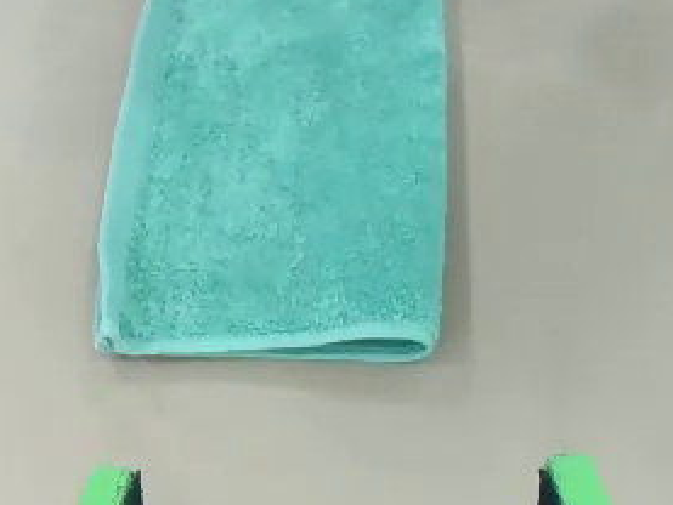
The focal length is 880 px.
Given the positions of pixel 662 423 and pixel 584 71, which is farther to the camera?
pixel 584 71

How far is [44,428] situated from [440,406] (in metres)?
0.184

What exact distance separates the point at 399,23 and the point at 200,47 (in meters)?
0.115

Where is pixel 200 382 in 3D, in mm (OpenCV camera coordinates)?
(-63, 60, 399)

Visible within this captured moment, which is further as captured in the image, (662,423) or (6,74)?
(6,74)

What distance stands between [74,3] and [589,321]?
372 mm

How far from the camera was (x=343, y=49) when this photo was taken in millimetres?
479

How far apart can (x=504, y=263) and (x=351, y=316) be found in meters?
0.081

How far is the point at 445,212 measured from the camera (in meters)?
0.432

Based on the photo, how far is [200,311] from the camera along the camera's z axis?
40.6cm

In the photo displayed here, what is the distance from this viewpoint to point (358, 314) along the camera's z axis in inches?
15.27

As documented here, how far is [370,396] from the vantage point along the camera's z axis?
15.28 inches

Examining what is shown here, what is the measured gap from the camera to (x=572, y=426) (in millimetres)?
372

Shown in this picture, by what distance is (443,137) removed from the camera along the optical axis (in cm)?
43.6

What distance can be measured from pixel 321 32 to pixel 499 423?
24.2cm

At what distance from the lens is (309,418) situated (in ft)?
1.265

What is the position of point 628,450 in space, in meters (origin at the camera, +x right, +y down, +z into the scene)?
(0.127, 0.086, 0.364)

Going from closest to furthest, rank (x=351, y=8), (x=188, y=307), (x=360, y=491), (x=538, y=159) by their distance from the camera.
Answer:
(x=360, y=491) < (x=188, y=307) < (x=538, y=159) < (x=351, y=8)

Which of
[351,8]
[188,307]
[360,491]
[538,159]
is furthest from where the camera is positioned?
[351,8]

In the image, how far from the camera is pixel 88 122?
0.485 meters

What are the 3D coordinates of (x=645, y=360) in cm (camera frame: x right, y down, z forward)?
(14.0, 4.9, 38.4)

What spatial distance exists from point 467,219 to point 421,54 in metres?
0.100
